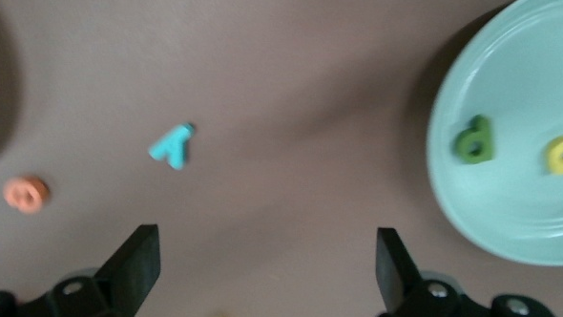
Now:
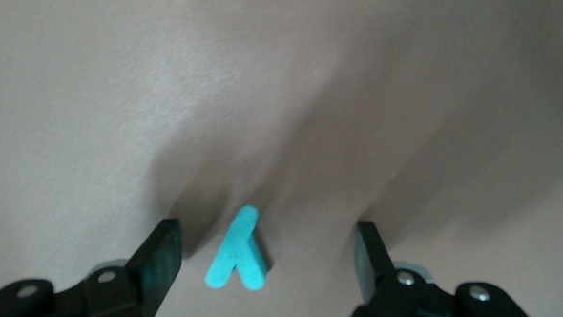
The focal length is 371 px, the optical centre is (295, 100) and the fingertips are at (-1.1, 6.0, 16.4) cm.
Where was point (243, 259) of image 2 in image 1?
[174, 152]
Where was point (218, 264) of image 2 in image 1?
[160, 147]
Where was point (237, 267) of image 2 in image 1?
[169, 154]
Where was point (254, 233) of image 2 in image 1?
[184, 143]
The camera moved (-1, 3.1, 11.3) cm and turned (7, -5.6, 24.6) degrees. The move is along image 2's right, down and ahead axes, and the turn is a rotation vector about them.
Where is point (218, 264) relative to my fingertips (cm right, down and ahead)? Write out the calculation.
Same point in image 1: (160, 147)
Lens distortion: small
Without the rotation = (160, 147) rotated by (-7, 5.6, -24.6) degrees = (236, 236)
Disparity in y = 236 - 264 = -28 px
Pixels from centre = 236 - 100 = 136 px
Depth = (focal length * move down - pixels from centre * move ahead) / disparity = (371 * 3.1 - 136 * 11.3) / (-28) = (1150.1 - 1536.8) / (-28) = -386.7 / (-28) = 13.8 cm
Right of the camera = (x - centre x) * depth / focal length = (218 - 295) * 13.8 / 371 = -2.9 cm
Down from the camera = (y - centre y) * depth / focal length = (264 - 100) * 13.8 / 371 = 6.1 cm
From the fingertips = (right, down, depth) - fingertips = (-2.9, 6.1, 13.8) - (-1.1, 6.0, 16.4) = (-1.8, 0.1, -2.6) cm
Between the fingers? yes
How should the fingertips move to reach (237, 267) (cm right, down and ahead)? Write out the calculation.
Same point in image 1: (169, 154)
Lens distortion: small
Without the rotation = (169, 154) rotated by (-7, 5.6, -24.6) degrees = (247, 239)
Disparity in y = 239 - 267 = -28 px
Pixels from centre = 239 - 100 = 139 px
Depth = (focal length * move down - pixels from centre * move ahead) / disparity = (371 * 3.1 - 139 * 11.3) / (-28) = (1150.1 - 1570.7) / (-28) = -420.6 / (-28) = 15.0 cm
Right of the camera = (x - centre x) * depth / focal length = (237 - 295) * 15.0 / 371 = -2.3 cm
Down from the camera = (y - centre y) * depth / focal length = (267 - 100) * 15.0 / 371 = 6.8 cm
From the fingertips = (right, down, depth) - fingertips = (-2.3, 6.8, 15.0) - (-1.1, 6.0, 16.4) = (-1.2, 0.8, -1.4) cm
Between the fingers? yes
